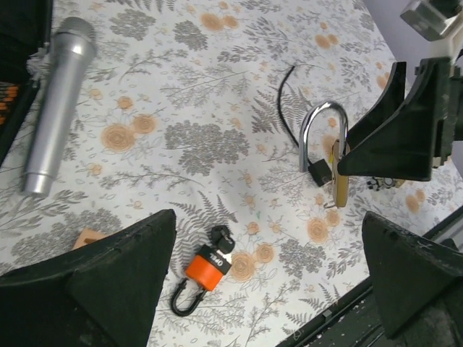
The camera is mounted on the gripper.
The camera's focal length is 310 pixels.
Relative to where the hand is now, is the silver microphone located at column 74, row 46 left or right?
Confirmed: left.
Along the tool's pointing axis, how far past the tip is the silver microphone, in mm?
Approximately 285 millimetres.
